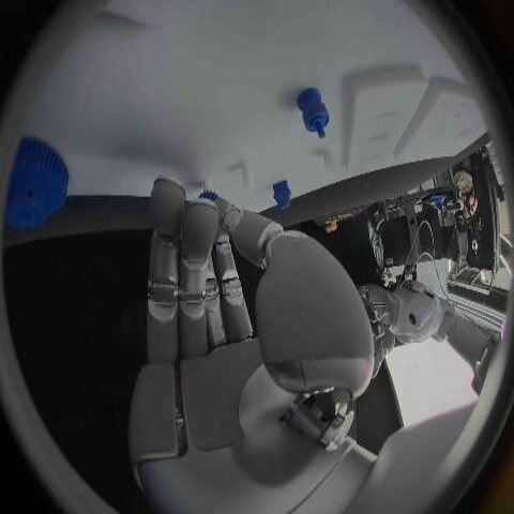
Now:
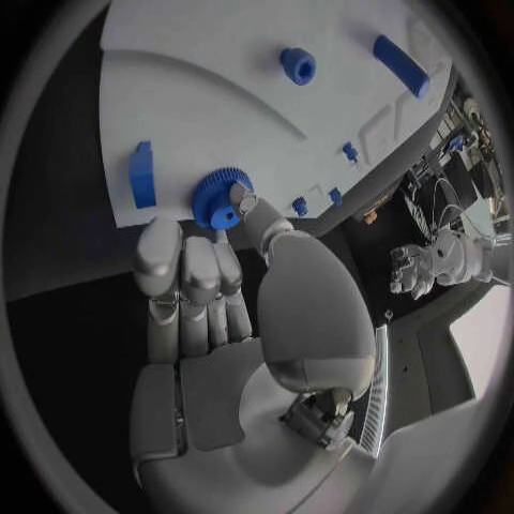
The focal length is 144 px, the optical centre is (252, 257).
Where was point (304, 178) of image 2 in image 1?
[200, 142]
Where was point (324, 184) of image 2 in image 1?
[260, 169]
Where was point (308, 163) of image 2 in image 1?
[196, 106]
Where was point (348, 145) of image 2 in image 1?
[313, 95]
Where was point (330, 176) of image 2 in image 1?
[270, 156]
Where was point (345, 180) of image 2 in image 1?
[302, 175]
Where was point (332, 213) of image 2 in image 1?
[284, 212]
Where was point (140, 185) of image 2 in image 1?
moved
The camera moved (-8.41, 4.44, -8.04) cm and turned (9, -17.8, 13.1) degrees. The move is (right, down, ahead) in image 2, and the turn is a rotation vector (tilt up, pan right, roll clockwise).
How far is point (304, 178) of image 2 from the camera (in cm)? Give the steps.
Match in image 1: (200, 142)
Lens distortion: too large to triangulate
Depth by eye ~ 16.9 cm
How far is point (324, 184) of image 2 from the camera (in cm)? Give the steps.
Match in image 1: (260, 169)
Lens distortion: too large to triangulate
Depth by eye ~ 20.6 cm
